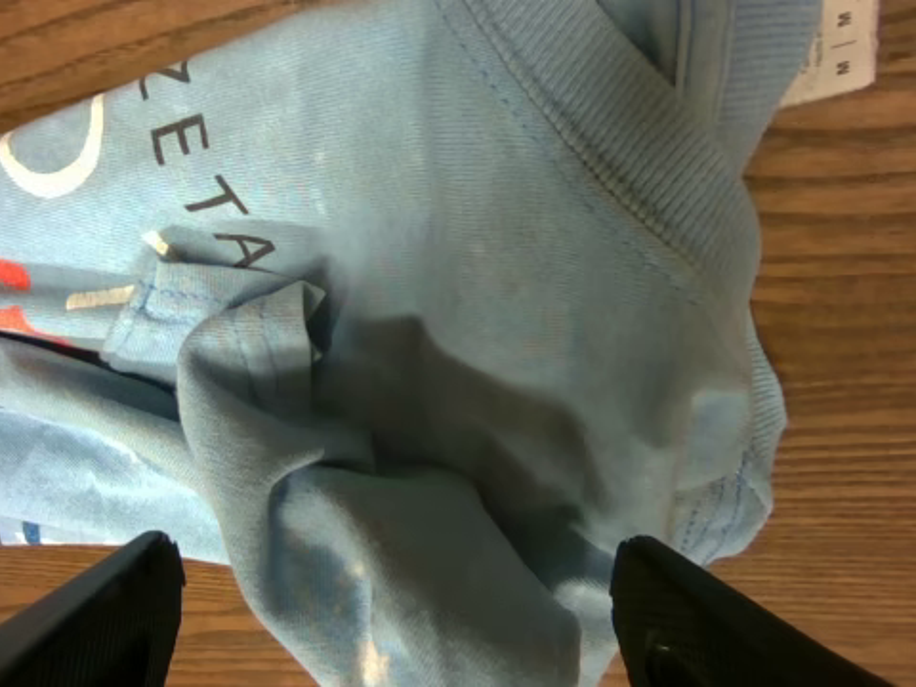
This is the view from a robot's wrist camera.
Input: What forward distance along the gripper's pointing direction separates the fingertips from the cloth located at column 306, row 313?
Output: For the fingertips to be even with the cloth located at column 306, row 313, the arm must advance 5.3 cm.
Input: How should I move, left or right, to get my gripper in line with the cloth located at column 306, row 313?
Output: The lateral correction needed for the cloth located at column 306, row 313 is to the left.
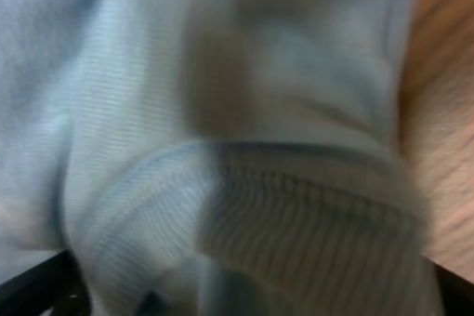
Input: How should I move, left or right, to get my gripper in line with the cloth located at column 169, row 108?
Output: The lateral correction needed for the cloth located at column 169, row 108 is to the left.
